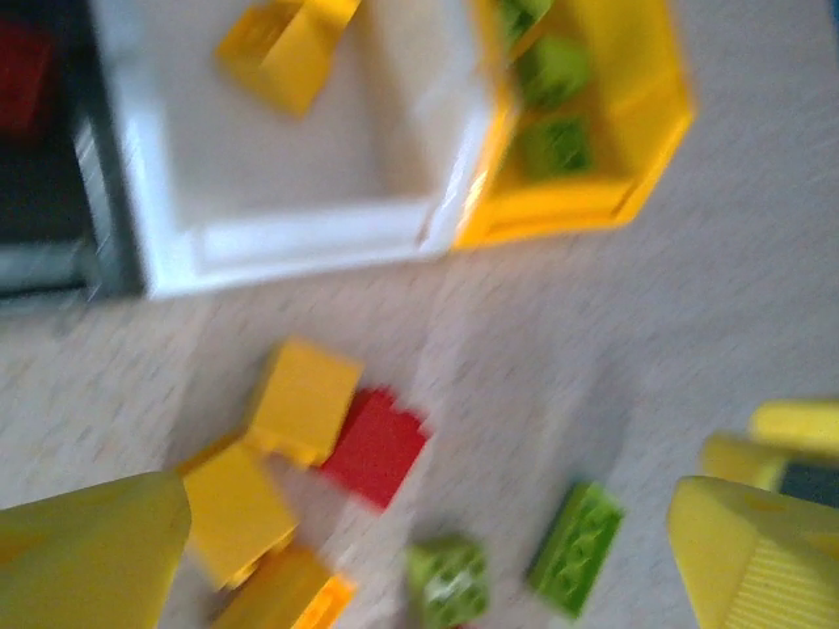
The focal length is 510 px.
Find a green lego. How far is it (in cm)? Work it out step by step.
Location: (569, 560)
Endpoints: (549, 604), (601, 488)
Apparent size = √((601 - 549)² + (604 - 488)²) = 127 px
Real size ≈ 6.4 cm
Distance = focal length · real size / apparent size = 510 · 6.4 / 127 = 25.7 cm
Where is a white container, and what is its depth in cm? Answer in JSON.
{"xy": [249, 193], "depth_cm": 21.8}
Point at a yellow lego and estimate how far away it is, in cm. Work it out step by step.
Location: (304, 396)
Endpoints: (283, 452), (321, 349)
Apparent size = √((321 - 283)² + (452 - 349)²) = 110 px
Real size ≈ 4.0 cm
Distance = focal length · real size / apparent size = 510 · 4.0 / 110 = 18.5 cm
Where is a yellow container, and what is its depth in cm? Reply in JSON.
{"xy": [636, 105], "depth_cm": 25.7}
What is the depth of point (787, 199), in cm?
41.2
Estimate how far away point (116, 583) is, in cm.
7.4
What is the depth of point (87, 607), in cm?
6.8
